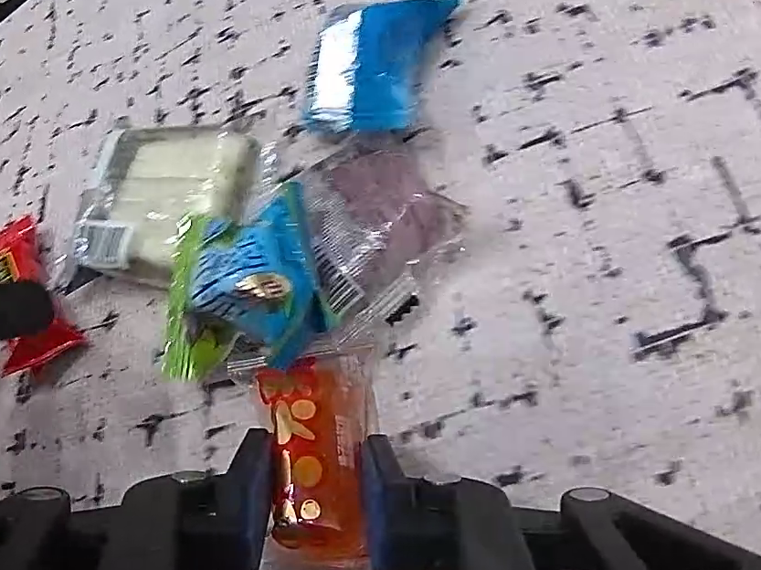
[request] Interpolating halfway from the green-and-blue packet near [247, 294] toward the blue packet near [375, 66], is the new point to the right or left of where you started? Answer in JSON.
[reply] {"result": "right"}
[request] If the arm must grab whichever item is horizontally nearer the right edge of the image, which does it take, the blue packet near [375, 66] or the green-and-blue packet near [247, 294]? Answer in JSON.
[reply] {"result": "the blue packet"}
